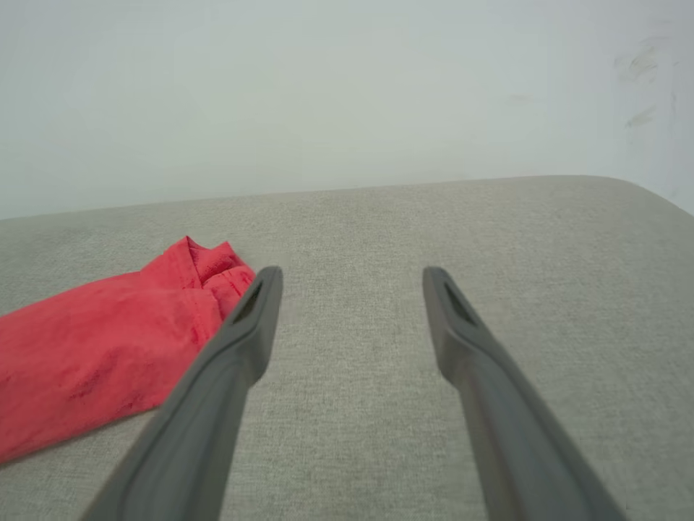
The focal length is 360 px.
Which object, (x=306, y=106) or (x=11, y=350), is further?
(x=306, y=106)

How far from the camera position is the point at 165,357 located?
20.0cm

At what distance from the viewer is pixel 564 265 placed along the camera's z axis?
284 millimetres

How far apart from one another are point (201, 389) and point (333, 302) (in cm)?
19.6

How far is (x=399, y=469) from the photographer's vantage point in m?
0.172

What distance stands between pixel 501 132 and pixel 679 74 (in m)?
0.280

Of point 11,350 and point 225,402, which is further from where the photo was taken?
point 11,350

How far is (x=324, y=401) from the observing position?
0.665ft

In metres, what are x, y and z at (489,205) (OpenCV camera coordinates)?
(0.155, -0.060, 0.382)

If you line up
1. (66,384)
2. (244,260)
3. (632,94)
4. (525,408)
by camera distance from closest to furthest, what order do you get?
(525,408) < (66,384) < (244,260) < (632,94)

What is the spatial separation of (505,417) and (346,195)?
397mm

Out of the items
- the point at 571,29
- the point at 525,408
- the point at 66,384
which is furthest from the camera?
the point at 571,29

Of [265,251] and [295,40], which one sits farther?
[295,40]

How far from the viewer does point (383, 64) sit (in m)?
0.530

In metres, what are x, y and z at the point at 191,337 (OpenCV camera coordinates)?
(-0.093, 0.046, 0.211)

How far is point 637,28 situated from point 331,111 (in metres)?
0.467

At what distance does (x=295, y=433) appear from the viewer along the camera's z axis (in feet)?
0.623

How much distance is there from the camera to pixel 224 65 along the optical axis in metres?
0.537

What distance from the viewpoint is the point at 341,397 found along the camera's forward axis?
203mm

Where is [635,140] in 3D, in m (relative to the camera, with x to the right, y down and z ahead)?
(0.486, -0.204, 0.578)

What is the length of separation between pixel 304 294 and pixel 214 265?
79 millimetres

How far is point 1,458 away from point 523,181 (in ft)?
1.715

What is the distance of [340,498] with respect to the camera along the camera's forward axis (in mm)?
165
